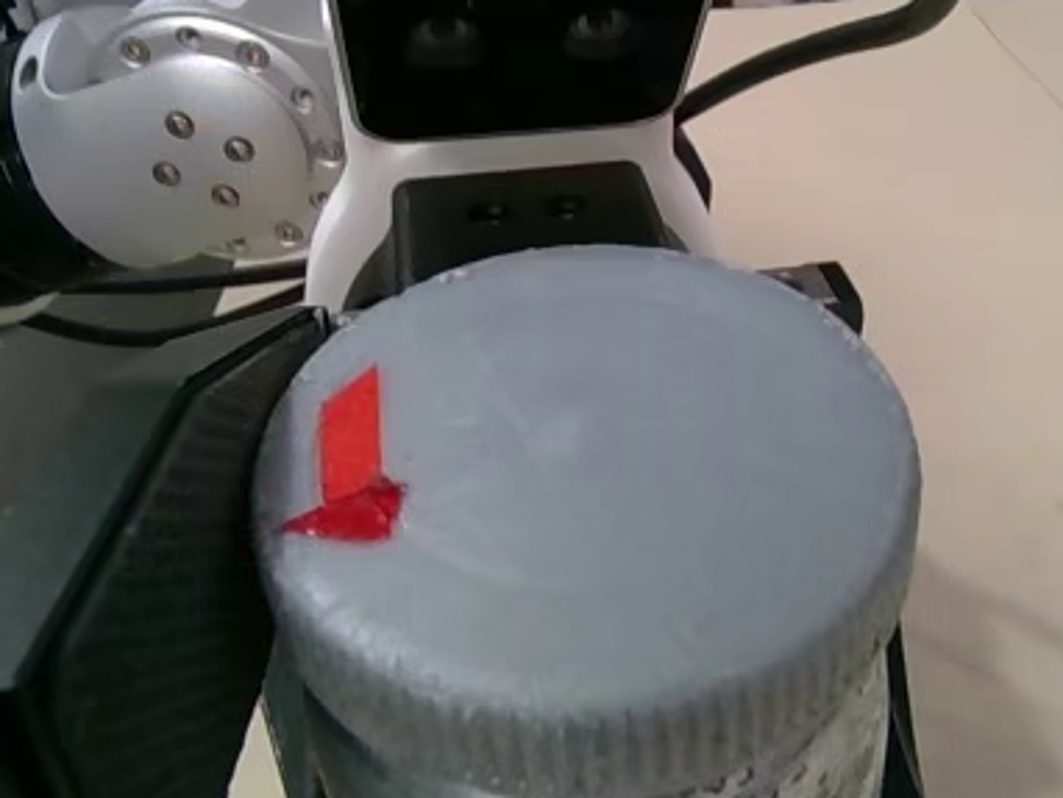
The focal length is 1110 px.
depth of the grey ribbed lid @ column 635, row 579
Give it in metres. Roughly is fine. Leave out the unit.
0.07

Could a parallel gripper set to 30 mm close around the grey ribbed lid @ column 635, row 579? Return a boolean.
False

